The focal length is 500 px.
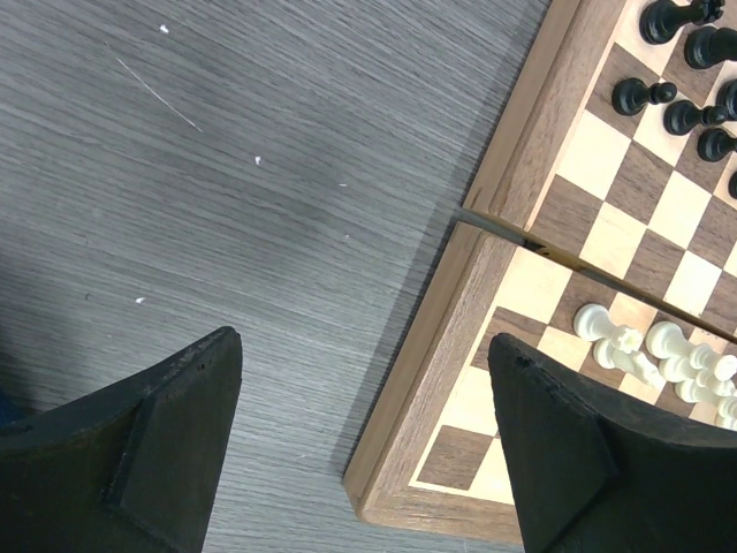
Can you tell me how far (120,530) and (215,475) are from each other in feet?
0.156

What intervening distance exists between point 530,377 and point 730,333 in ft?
0.759

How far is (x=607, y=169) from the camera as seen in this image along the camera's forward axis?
8.68 inches

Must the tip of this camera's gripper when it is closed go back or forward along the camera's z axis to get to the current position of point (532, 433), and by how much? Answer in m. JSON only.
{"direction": "back", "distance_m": 0.042}

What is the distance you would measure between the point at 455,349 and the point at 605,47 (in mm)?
141

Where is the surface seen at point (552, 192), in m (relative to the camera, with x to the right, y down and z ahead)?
(0.079, -0.036, 0.214)

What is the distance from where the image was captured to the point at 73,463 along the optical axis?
2.58 inches

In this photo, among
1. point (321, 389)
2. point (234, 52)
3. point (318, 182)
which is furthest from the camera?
point (321, 389)

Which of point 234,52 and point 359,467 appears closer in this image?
point 234,52

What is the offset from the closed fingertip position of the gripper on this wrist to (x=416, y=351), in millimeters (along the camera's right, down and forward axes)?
(23, 15, 75)

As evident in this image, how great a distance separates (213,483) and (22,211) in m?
0.127

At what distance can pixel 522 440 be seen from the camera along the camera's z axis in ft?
0.377

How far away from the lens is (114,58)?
0.176 m

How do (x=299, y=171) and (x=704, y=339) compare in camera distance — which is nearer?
(x=299, y=171)

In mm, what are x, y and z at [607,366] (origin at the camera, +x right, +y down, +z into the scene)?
(117, 44, 242)

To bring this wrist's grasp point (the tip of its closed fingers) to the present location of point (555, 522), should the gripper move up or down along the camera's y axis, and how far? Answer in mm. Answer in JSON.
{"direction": "down", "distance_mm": 28}

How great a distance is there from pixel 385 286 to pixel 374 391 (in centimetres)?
5.2

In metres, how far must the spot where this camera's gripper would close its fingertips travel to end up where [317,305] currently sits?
0.075

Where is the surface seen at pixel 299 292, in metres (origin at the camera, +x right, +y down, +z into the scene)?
(-0.030, 0.007, 0.217)

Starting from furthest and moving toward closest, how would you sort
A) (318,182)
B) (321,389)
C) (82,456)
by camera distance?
(321,389) > (318,182) > (82,456)

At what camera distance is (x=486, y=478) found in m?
0.242

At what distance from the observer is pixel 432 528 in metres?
0.239

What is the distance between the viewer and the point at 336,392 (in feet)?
0.769

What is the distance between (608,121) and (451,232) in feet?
0.270

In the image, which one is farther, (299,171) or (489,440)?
(489,440)

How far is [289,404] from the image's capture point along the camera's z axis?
9.00 inches

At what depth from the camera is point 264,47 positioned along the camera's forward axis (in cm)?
19.0
